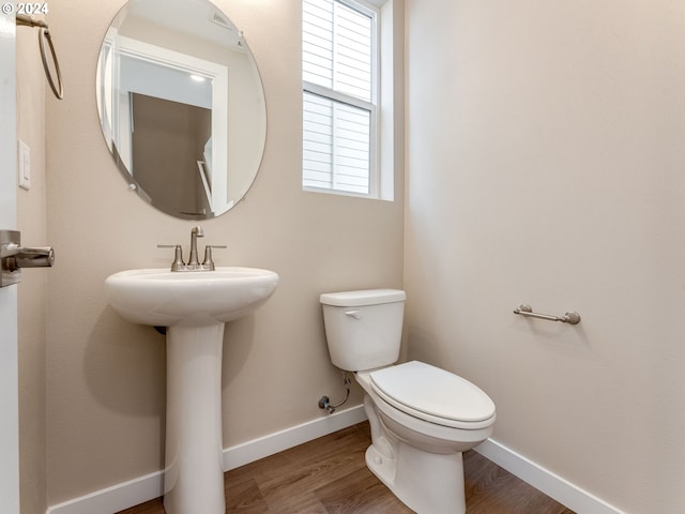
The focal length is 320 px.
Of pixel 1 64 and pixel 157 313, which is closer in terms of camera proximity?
pixel 1 64

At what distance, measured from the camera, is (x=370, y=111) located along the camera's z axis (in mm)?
1926

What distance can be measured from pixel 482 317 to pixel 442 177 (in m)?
0.71

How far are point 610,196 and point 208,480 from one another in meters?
1.63

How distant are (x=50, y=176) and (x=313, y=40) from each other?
1388mm

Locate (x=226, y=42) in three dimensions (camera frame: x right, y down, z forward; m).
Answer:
(-0.48, -0.89, 1.33)

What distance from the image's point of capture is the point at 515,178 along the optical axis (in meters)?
1.33

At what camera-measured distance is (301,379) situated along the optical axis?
1.55m

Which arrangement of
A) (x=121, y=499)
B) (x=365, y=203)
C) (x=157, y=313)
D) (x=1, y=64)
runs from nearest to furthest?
1. (x=1, y=64)
2. (x=157, y=313)
3. (x=121, y=499)
4. (x=365, y=203)

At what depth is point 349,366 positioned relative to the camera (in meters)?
1.48

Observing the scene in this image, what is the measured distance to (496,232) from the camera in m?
1.40

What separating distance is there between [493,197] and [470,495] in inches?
47.3

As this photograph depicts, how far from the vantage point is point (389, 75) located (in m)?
1.85

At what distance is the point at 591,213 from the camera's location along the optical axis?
44.1 inches

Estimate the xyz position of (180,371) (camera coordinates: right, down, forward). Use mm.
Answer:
(-522, 367, 1038)

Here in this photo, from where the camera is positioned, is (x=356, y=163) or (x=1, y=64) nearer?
(x=1, y=64)

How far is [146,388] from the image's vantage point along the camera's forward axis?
3.92 ft

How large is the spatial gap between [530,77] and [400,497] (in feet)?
5.60

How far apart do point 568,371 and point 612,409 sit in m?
0.16

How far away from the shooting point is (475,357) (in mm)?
1494

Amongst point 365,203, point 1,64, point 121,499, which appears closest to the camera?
point 1,64

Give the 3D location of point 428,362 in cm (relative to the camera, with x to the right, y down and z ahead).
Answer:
(47, 57, 175)
